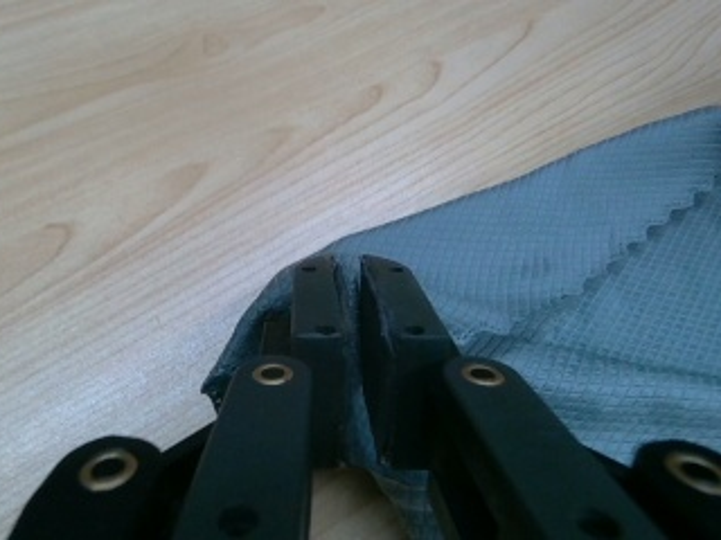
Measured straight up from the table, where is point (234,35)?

0.0 centimetres

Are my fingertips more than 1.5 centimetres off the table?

yep

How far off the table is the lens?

13.7 centimetres

